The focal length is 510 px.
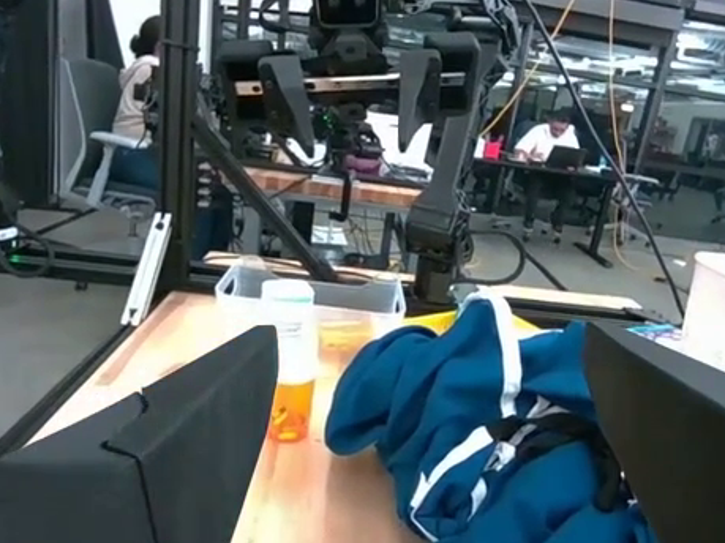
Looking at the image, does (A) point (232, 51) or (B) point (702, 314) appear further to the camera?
(A) point (232, 51)

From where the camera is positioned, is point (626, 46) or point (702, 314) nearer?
point (702, 314)

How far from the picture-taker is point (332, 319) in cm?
55.5

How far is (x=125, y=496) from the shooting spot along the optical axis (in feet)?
0.19

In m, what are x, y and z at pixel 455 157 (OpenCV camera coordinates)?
(0.123, -0.150, 0.666)

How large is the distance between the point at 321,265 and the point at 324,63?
350 millimetres

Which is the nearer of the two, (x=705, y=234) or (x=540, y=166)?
(x=540, y=166)

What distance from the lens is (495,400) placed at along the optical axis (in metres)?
0.32

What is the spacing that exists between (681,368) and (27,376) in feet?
7.54

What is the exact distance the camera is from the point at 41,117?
3517 mm

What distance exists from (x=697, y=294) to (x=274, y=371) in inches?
12.13

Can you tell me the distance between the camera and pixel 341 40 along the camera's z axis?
0.36m

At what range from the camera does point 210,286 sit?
0.71m

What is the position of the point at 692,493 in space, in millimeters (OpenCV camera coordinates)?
(49, 33, 73)

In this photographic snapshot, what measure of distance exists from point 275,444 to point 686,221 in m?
4.99

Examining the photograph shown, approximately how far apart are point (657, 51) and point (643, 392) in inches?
209.10

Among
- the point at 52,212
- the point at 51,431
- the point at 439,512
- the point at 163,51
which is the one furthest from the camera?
the point at 52,212

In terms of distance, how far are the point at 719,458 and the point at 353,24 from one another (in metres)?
0.37

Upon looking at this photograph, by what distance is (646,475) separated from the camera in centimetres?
8.4

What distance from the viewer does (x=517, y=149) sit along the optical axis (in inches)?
149.29

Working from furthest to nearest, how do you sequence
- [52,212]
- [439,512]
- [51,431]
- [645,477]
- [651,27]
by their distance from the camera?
1. [651,27]
2. [52,212]
3. [51,431]
4. [439,512]
5. [645,477]

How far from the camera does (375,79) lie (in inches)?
14.88

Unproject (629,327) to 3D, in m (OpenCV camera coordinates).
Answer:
(0.380, 0.080, 0.708)
